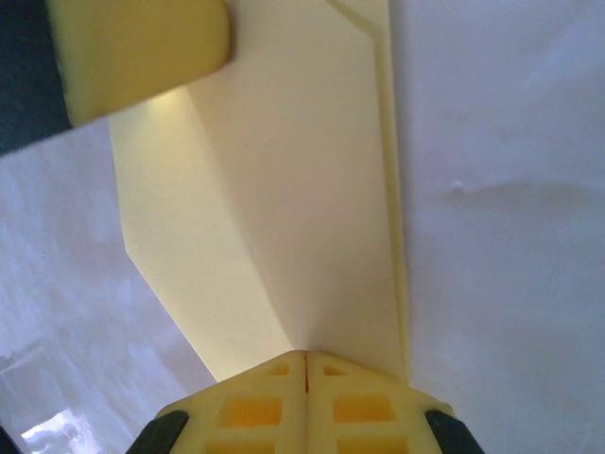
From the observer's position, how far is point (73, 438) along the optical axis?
203 mm

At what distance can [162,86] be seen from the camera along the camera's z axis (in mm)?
74

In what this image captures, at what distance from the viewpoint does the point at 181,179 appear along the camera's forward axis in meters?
0.108

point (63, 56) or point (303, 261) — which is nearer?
point (63, 56)

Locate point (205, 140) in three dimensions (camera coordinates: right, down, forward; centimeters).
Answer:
(-2.6, -2.4, 10.0)

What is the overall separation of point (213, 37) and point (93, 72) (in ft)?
0.094

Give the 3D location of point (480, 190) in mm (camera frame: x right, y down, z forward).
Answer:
(31, -7, 65)

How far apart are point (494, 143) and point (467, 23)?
2.0 centimetres

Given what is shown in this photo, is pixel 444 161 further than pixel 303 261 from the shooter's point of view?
No

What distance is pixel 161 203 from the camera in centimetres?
11.6

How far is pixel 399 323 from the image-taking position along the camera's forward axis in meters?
0.078

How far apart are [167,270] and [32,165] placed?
97mm

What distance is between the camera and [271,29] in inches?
3.19

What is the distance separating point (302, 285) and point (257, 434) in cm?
3.8

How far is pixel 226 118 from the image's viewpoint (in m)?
0.094

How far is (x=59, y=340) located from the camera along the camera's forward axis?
18.7 centimetres

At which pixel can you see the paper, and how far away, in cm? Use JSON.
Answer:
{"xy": [285, 189], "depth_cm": 8.8}
